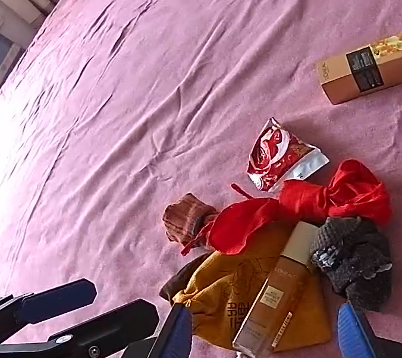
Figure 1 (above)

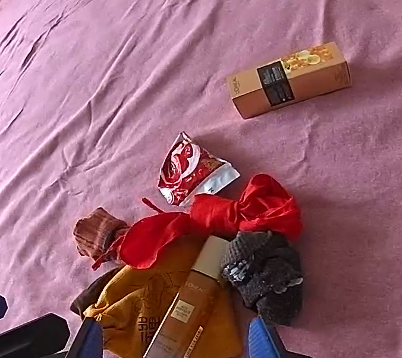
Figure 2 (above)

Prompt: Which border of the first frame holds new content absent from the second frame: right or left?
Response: left

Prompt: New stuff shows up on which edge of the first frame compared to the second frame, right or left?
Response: left

